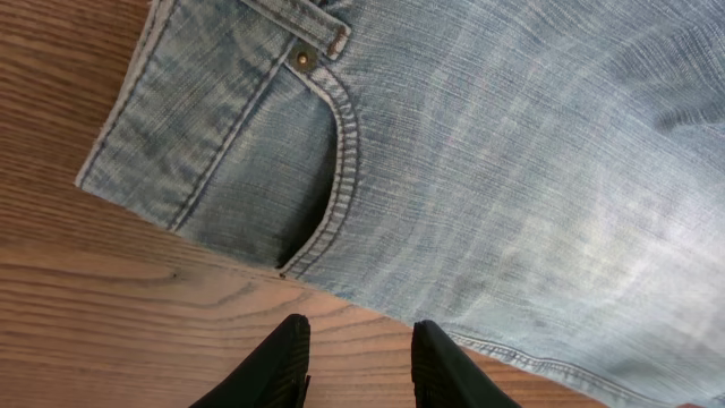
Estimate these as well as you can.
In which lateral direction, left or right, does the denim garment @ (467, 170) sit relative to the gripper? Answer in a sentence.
With the gripper as reference, the denim garment @ (467, 170) sits to the right.
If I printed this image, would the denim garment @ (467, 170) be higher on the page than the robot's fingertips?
Yes.
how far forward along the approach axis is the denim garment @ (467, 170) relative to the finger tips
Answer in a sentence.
Depth-wise, along the approach, the denim garment @ (467, 170) lies in front of the fingers by 0.101 m.
